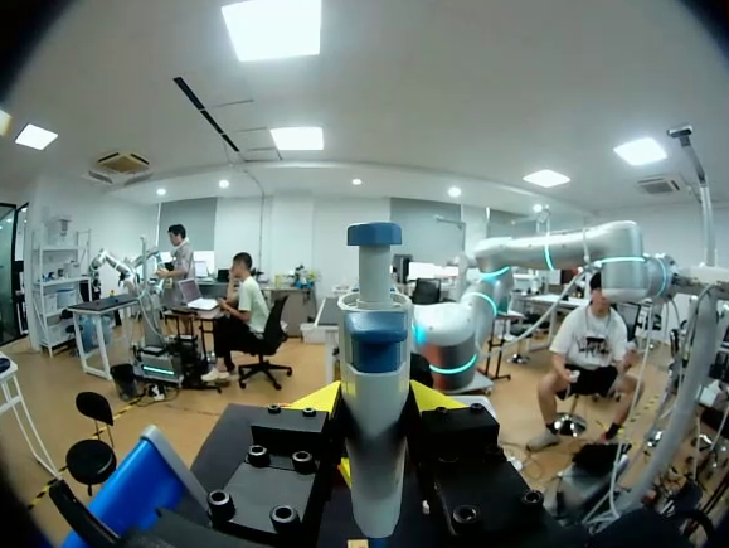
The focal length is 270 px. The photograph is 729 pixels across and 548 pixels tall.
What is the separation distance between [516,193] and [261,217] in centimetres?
503.4

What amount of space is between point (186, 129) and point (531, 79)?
329.7 centimetres

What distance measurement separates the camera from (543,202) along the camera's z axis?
14.581 ft

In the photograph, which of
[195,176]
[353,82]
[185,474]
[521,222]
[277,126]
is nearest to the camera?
[185,474]

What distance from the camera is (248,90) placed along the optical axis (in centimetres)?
170.8

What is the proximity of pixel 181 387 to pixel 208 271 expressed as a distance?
352.7cm

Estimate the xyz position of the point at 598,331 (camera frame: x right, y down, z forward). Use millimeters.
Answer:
(1449, 345, 1153)

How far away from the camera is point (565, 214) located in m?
5.31

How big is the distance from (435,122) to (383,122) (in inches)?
21.38

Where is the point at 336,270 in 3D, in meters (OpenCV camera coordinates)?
(-0.557, -0.076, 5.377)

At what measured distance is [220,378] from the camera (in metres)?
2.04

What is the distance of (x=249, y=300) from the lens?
2260 mm

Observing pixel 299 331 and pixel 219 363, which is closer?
pixel 219 363

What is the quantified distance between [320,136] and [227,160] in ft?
5.19

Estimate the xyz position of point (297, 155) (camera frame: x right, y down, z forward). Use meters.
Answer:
(-0.940, -1.664, 3.415)

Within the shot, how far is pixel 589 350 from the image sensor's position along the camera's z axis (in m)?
1.19

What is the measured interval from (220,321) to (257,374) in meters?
0.69

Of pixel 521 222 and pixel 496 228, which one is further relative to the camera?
pixel 496 228

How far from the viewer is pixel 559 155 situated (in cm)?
250.9

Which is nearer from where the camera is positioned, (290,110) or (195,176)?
(290,110)

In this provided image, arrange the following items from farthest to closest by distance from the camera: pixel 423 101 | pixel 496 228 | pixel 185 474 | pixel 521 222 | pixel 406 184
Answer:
pixel 496 228 > pixel 521 222 > pixel 406 184 > pixel 423 101 > pixel 185 474

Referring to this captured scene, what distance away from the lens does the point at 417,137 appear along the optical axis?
9.327 ft

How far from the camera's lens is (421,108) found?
7.077 feet
